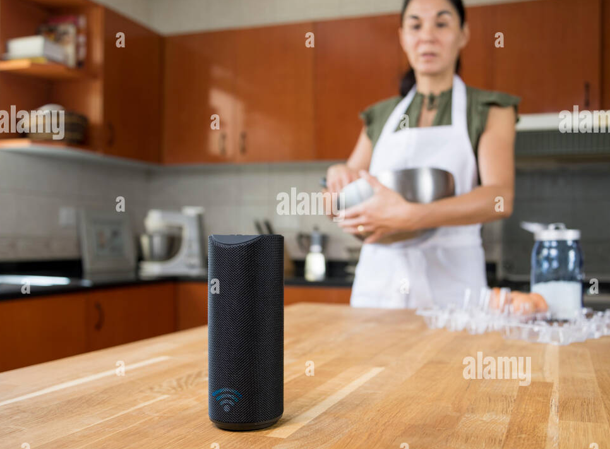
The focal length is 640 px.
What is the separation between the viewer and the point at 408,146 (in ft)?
5.97

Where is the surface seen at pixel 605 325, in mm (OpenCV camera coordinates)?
(589, 198, 1248)

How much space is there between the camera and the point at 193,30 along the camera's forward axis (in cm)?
386

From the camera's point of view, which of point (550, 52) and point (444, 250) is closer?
point (444, 250)

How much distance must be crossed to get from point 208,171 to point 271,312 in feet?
10.8

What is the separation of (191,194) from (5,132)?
125 centimetres

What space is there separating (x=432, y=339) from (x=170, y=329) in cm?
215

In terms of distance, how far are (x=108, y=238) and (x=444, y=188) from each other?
2.23 meters

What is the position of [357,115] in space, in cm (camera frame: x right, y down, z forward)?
(25, -53, 311)

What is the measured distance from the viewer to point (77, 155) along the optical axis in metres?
2.97

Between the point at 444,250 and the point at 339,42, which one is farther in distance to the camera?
the point at 339,42

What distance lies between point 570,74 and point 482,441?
2618 mm

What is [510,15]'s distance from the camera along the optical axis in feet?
9.55

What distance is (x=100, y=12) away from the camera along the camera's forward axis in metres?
2.92

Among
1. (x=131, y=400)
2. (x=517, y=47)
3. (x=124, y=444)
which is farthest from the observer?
(x=517, y=47)

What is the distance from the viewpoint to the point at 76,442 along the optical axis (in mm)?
570

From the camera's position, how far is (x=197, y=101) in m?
3.44

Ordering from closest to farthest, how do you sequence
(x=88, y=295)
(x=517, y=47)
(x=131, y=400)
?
(x=131, y=400)
(x=88, y=295)
(x=517, y=47)

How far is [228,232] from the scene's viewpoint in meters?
3.78

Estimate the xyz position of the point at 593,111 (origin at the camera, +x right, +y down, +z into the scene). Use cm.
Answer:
(126, -49, 280)

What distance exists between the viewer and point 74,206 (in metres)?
3.23

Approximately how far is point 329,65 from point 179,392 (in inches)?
103

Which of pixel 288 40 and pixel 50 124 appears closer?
pixel 50 124
